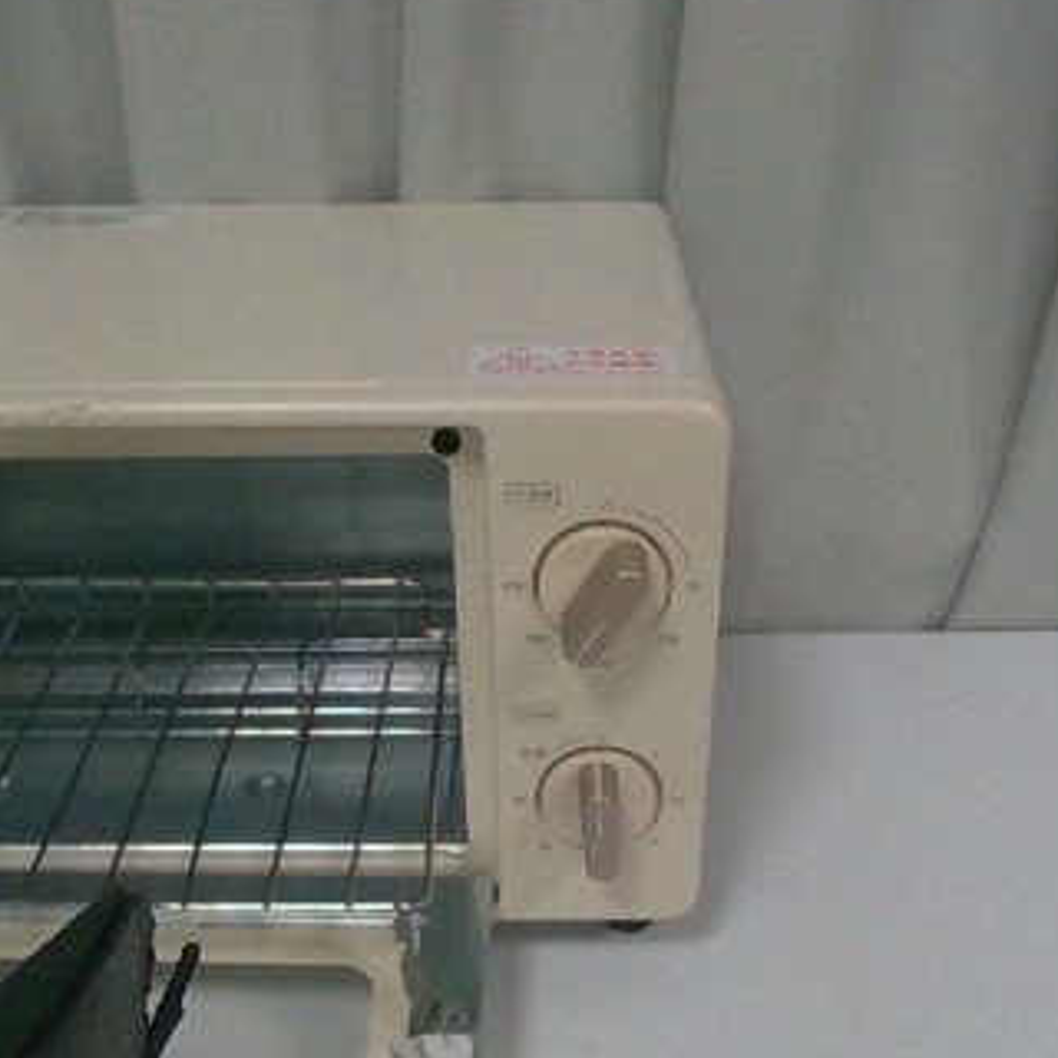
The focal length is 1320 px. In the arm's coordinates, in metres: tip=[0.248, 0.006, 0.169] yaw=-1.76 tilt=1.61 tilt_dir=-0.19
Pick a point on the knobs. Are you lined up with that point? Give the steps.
Knobs: pixel (600, 814)
Where the gripper would land, going straight down: below the picture
Error right in the picture: about 0.010 m
Error up in the picture: about 0.233 m
Picture right, in the arm's axes = (cos(yaw), sin(yaw)) = (cos(-1.76), sin(-1.76)) = (-0.188, -0.982)
Picture up, in the arm's axes = (-sin(yaw), cos(yaw)) = (0.982, -0.188)
Move = error right * picture right + error up * picture up = 0.010 * (-0.188, -0.982) + 0.233 * (0.982, -0.188) = (0.227, -0.054) m
Target = tip + move = (0.248, 0.006) + (0.227, -0.054) = (0.475, -0.048) m
Distance to move = sqrt(0.227^2 + (-0.054)^2) = 0.233 m
Lined up (within 0.02 m)? 0.233 >= 0.02, so no
